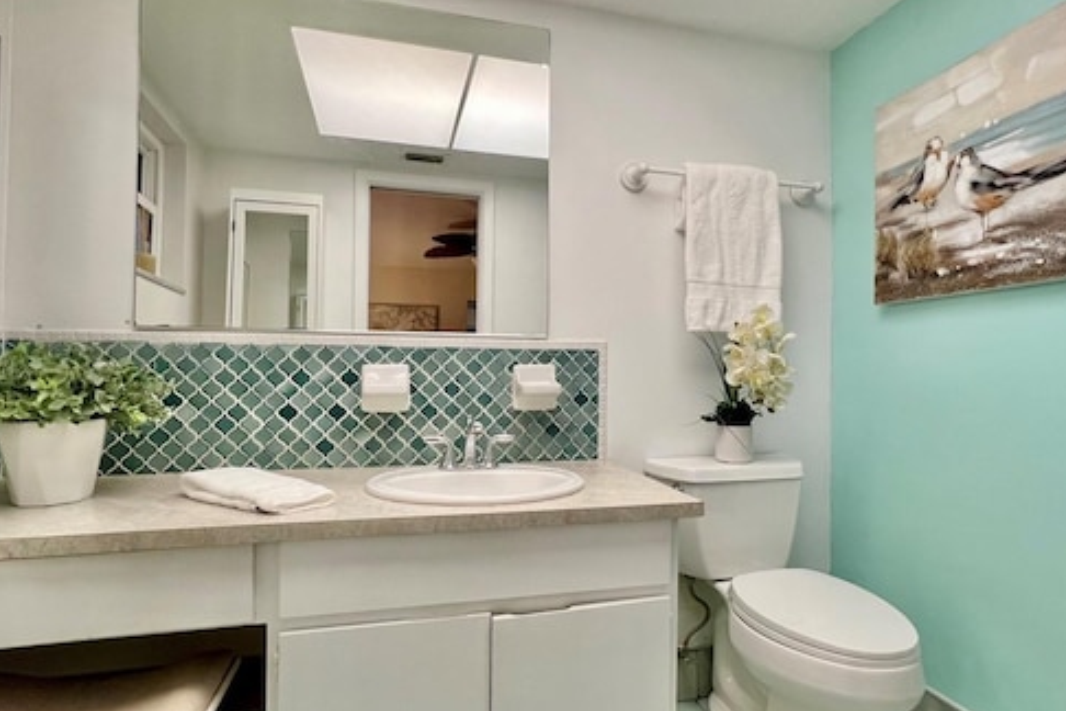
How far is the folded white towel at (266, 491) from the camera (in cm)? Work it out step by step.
Opposite edges: (181, 474), (329, 502)
Actual span ~ 29.4 cm
Apparent span = sqrt((329 - 181)**2 + (502 - 474)**2) = 151 px
Focal length ~ 600 px
Depth = focal length * actual span / apparent span = 600 * 29.4 / 151 = 116.8 cm
